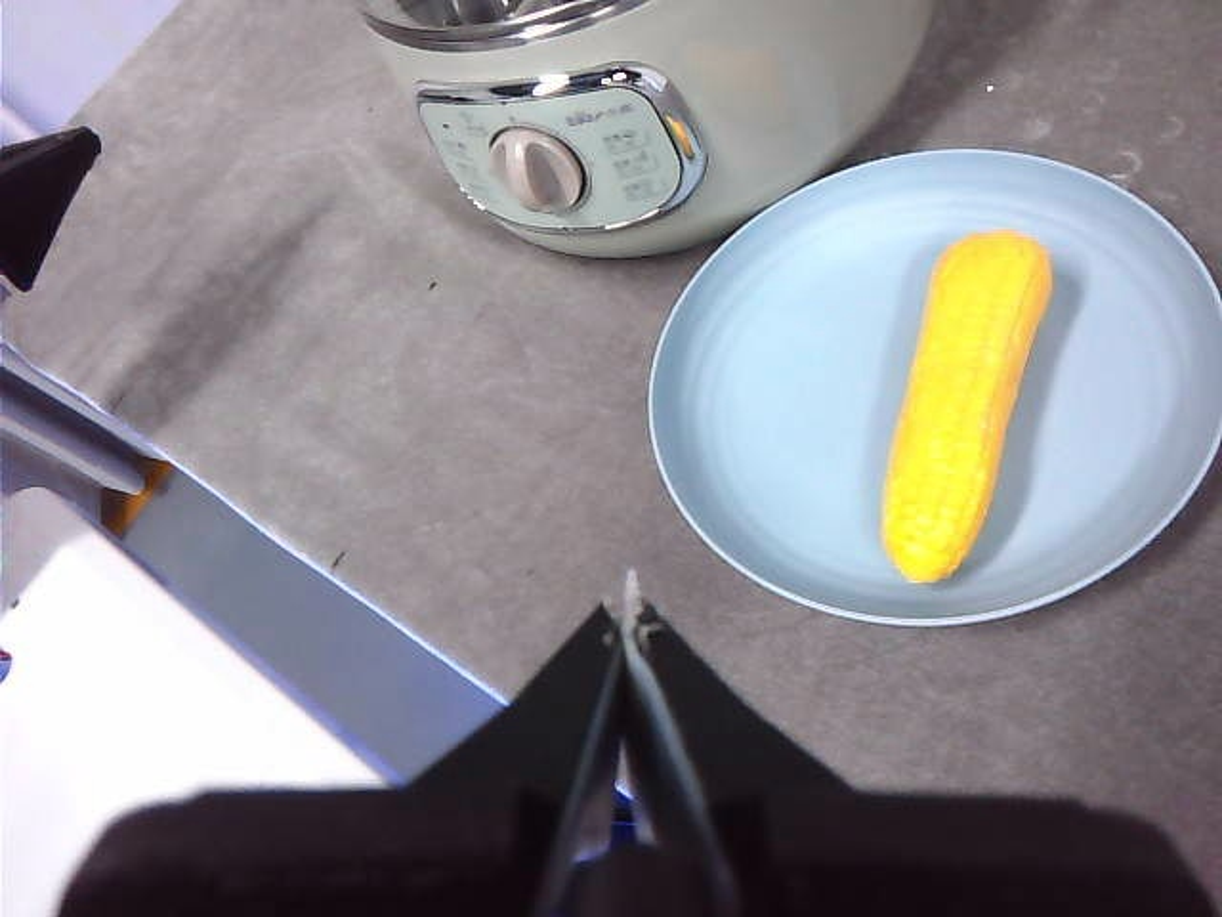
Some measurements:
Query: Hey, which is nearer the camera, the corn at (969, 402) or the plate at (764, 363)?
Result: corn
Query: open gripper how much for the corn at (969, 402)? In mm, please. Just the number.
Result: 34
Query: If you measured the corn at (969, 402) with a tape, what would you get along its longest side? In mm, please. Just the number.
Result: 130
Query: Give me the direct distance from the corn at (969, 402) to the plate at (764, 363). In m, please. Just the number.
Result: 0.10
